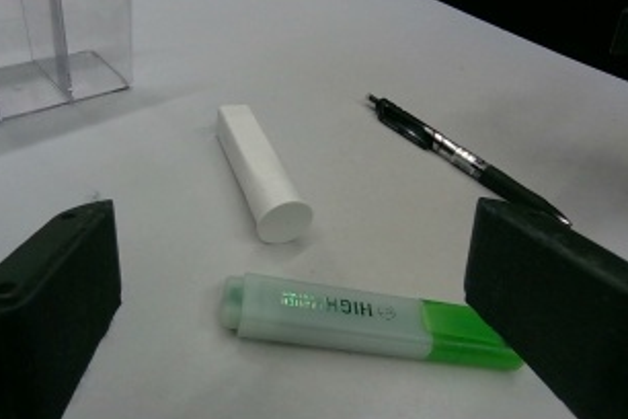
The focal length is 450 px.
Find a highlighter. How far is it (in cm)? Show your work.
Position in the image: (358, 319)
Edges: (369, 354), (376, 295)
Span in pixels = sqrt((376 - 369)^2 + (354 - 295)^2) = 59 px
True span: about 2.3 cm
Distance = focal length * true span / span in pixels = 450 * 2.3 / 59 = 17.5 cm
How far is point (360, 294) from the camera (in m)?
0.180
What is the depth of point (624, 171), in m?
0.317
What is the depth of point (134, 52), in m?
0.329
